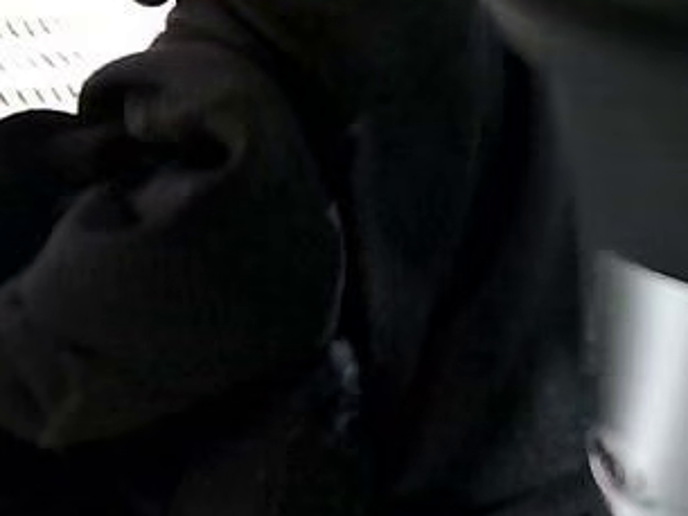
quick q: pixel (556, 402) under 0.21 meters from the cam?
Yes.

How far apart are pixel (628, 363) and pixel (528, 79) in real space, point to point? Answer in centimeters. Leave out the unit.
4.7

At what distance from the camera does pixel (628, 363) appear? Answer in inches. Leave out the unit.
3.0

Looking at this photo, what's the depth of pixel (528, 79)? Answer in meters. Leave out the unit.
0.104

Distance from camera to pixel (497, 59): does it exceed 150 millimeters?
No.

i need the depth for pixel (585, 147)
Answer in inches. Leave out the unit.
2.6

